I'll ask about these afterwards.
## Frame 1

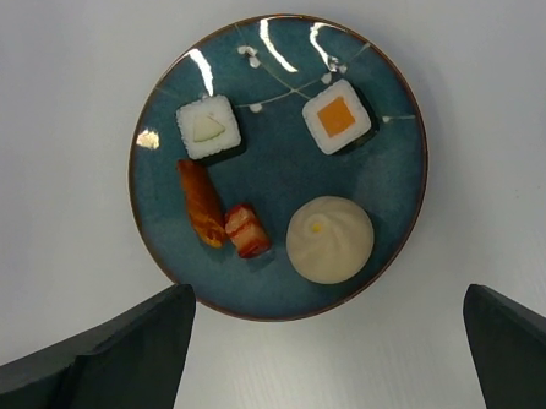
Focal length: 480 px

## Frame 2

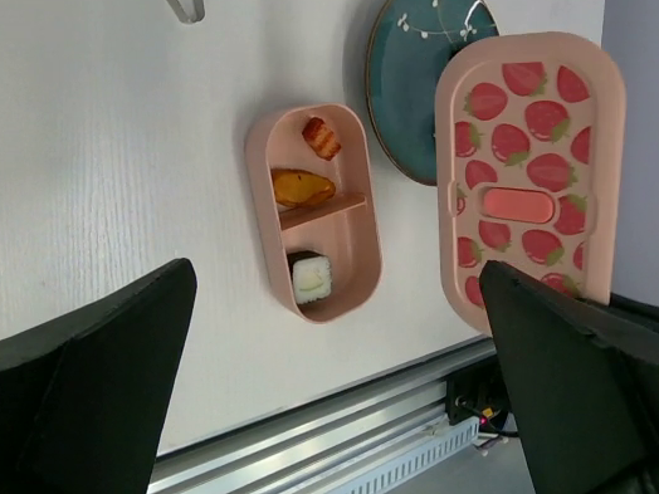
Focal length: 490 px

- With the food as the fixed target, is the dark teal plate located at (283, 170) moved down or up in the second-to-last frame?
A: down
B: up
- A
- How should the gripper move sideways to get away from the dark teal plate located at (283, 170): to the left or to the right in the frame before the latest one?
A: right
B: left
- A
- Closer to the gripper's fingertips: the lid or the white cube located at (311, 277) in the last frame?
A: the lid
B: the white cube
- A
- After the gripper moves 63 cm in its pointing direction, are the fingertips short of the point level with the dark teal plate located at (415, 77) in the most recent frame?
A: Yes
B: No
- B
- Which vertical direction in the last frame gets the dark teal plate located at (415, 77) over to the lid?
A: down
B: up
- A
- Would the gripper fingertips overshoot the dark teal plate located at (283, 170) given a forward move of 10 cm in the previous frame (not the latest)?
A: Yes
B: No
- B
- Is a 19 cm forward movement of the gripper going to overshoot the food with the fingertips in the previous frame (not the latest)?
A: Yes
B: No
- A
